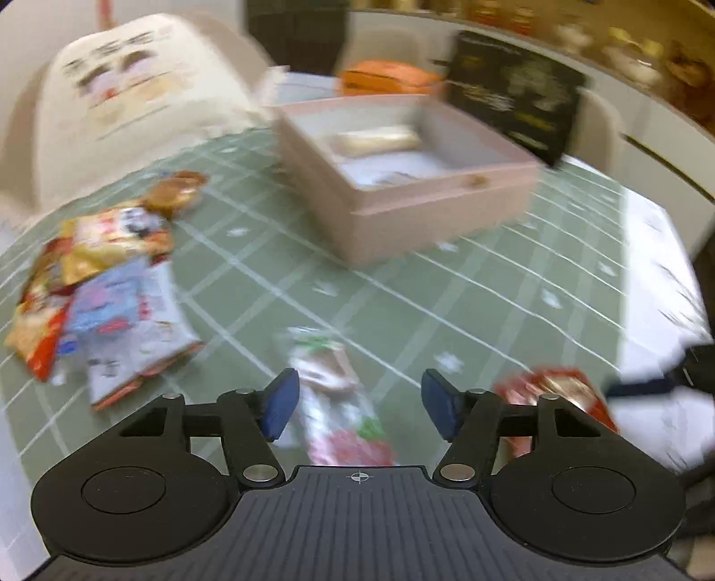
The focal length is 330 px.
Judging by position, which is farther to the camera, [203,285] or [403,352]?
[203,285]

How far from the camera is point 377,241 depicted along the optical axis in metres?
0.232

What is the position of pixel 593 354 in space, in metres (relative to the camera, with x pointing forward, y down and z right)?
(0.204, 0.045, 0.176)

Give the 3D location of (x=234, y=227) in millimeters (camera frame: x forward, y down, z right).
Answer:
(274, -59, -109)

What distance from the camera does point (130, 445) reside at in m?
0.060

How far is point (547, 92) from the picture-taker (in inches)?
14.18

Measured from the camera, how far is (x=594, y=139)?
1.902 feet

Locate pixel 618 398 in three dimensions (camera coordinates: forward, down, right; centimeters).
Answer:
(17.8, 7.5, 18.7)

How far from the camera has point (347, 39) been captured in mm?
1215

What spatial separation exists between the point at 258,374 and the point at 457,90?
1.684 feet

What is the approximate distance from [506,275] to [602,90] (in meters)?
1.088

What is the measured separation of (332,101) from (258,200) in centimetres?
14.4

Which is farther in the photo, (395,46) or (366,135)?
(395,46)

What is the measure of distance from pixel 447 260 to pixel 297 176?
0.517 ft

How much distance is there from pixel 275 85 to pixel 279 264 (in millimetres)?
576

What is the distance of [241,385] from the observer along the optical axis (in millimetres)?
181

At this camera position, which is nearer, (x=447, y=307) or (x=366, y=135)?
(x=447, y=307)

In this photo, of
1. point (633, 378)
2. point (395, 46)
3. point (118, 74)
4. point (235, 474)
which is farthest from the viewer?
point (395, 46)

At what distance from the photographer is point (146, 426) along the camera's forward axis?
73 mm

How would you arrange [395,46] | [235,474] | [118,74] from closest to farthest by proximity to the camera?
[235,474]
[118,74]
[395,46]

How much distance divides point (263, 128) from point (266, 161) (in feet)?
0.374

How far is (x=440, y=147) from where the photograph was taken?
1.251 ft

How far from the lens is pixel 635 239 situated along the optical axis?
0.312m
